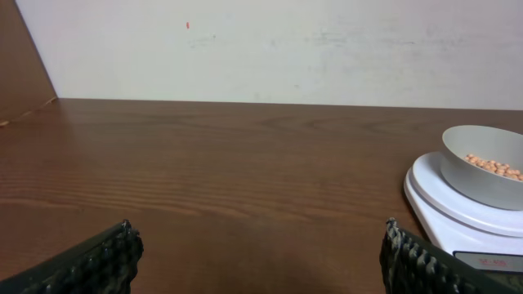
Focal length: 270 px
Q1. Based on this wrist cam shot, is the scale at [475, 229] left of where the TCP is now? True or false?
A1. False.

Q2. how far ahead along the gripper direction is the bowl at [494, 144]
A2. Roughly 23.0 centimeters.

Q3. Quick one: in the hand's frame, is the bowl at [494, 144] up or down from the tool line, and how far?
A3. 7.0 centimeters down.

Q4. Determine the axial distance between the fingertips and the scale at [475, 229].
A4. Roughly 13.5 centimeters.

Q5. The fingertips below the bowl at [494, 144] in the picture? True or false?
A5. True.

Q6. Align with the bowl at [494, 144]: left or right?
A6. Right.

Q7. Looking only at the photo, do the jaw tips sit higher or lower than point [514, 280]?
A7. Higher.

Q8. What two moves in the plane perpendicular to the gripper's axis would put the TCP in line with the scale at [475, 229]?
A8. 21.7 centimeters right; 12.2 centimeters down.

